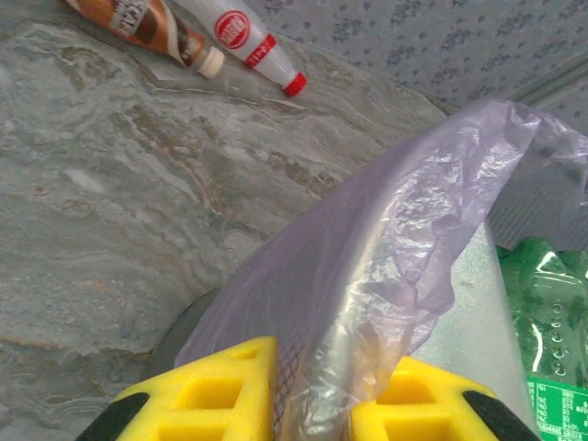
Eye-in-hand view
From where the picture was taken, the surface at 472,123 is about 4 inches away.
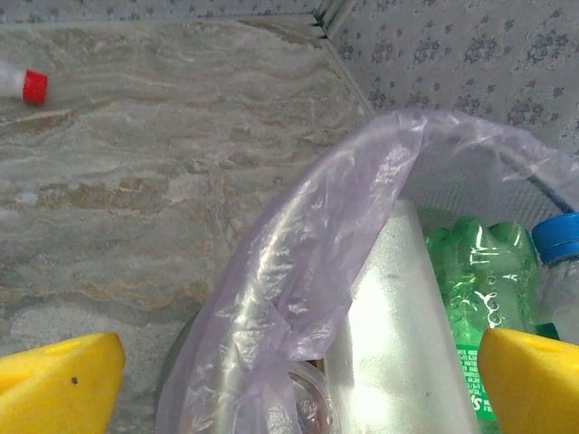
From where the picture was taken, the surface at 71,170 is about 14 inches away.
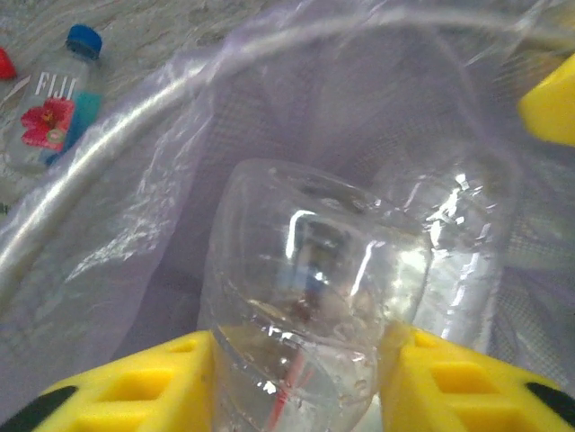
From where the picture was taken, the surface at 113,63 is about 16 inches away.
